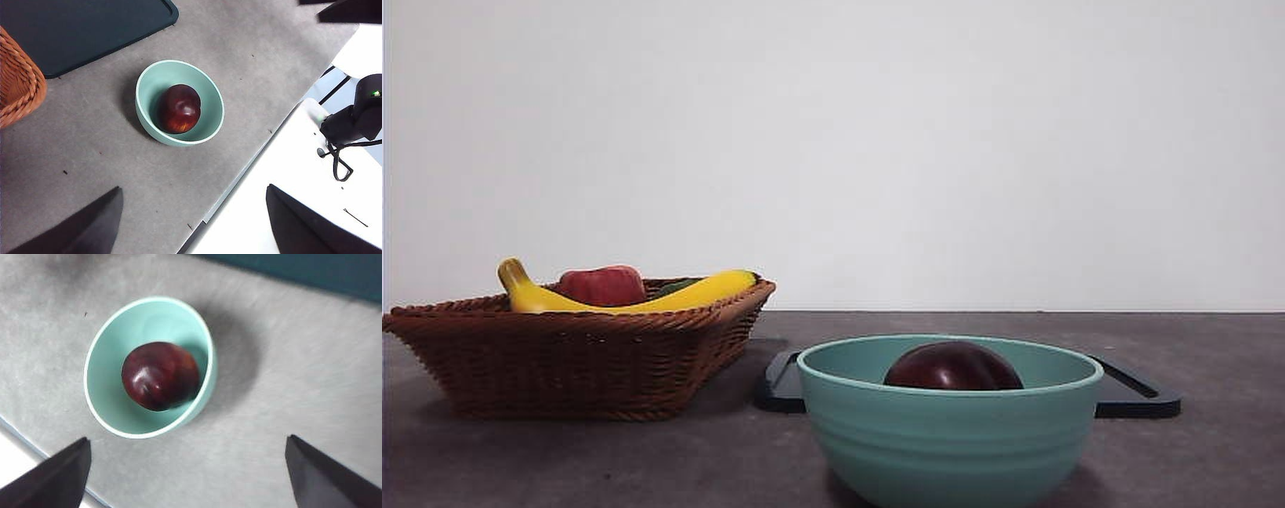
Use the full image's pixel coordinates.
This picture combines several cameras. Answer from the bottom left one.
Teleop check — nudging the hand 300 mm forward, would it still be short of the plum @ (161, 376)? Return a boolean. False
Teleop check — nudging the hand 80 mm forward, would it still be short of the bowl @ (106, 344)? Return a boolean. True
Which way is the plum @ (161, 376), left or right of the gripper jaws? left
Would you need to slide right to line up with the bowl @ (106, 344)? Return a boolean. False
